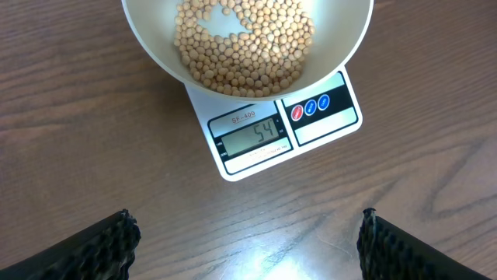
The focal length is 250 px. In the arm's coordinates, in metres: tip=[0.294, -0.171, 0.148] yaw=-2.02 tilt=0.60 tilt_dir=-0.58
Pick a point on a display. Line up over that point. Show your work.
Display: at (259, 133)
Spot straight below the gripper: (234, 195)
Error right in the image ≈ 0.022 m
Error up in the image ≈ 0.061 m
Image right, in the arm's axes = (cos(yaw), sin(yaw)) = (cos(-2.02), sin(-2.02)) = (-0.434, -0.901)
Image up, in the arm's axes = (-sin(yaw), cos(yaw)) = (0.901, -0.434)
Move = error right · image right + error up · image up = 0.022 · (-0.434, -0.901) + 0.061 · (0.901, -0.434) = (0.045, -0.046) m
New position = tip + move = (0.294, -0.171) + (0.045, -0.046) = (0.339, -0.217) m
Distance to move = √(0.045² + (-0.046)²) = 0.064 m
Lined up before the move (within 0.02 m)? 0.064 ≥ 0.02, so no
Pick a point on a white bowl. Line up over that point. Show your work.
White bowl: at (340, 16)
Spot straight below the gripper: (234, 195)
Error right in the image ≈ 0.088 m
Error up in the image ≈ 0.160 m
Image right, in the arm's axes = (cos(yaw), sin(yaw)) = (cos(-2.02), sin(-2.02)) = (-0.434, -0.901)
Image up, in the arm's axes = (-sin(yaw), cos(yaw)) = (0.901, -0.434)
Move = error right · image right + error up · image up = 0.088 · (-0.434, -0.901) + 0.160 · (0.901, -0.434) = (0.106, -0.149) m
New position = tip + move = (0.294, -0.171) + (0.106, -0.149) = (0.400, -0.320) m
Distance to move = √(0.106² + (-0.149)²) = 0.183 m
Lined up before the move (within 0.02 m)? 0.183 ≥ 0.02, so no
